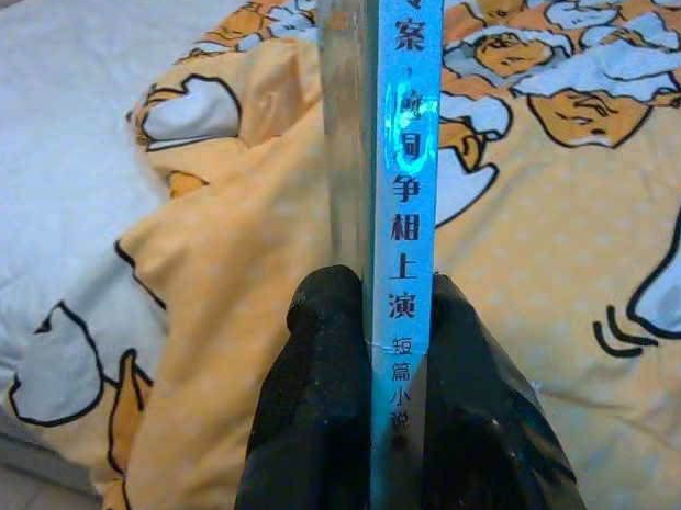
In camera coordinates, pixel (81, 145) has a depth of 59.1 centimeters.
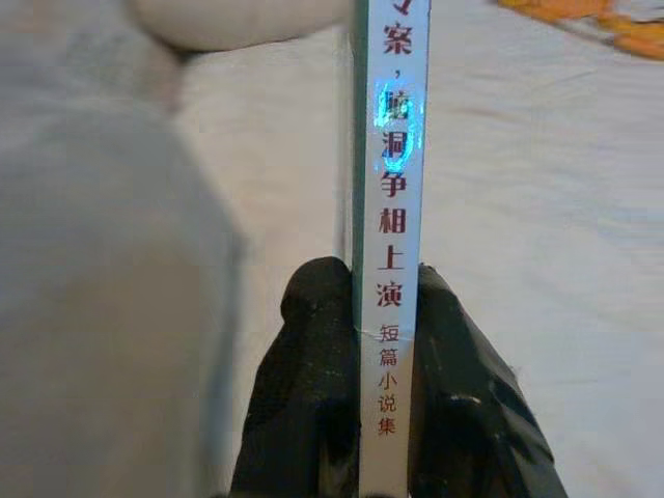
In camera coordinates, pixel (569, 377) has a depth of 31.4 centimeters.
